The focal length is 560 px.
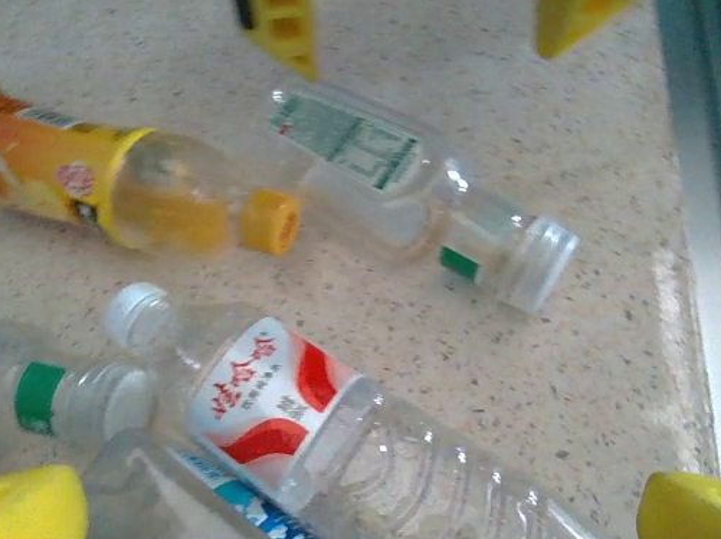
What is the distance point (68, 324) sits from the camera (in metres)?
0.304

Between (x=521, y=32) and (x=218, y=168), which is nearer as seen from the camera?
(x=218, y=168)

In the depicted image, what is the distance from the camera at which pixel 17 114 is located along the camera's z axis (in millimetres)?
291

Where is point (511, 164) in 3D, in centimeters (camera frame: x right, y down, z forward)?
(8.0, -5.5, 30.1)

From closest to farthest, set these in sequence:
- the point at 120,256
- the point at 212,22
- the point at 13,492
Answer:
the point at 13,492 → the point at 120,256 → the point at 212,22

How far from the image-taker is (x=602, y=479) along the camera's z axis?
9.15 inches

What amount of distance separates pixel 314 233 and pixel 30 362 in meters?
0.149

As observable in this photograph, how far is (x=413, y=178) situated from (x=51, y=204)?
18.5 cm

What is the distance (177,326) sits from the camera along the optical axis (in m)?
0.256

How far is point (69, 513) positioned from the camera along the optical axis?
0.287 ft

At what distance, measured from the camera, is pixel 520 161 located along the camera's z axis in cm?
30.1

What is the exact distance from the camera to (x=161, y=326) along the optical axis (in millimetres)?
255

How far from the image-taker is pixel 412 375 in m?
0.263

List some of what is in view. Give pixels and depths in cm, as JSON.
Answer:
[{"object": "red-label bottle", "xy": [366, 456], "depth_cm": 19.8}]

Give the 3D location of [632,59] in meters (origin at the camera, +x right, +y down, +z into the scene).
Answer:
(0.151, -0.117, 0.317)

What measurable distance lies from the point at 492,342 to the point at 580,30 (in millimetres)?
135

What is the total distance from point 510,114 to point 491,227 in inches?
4.01

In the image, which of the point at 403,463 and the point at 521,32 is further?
the point at 521,32
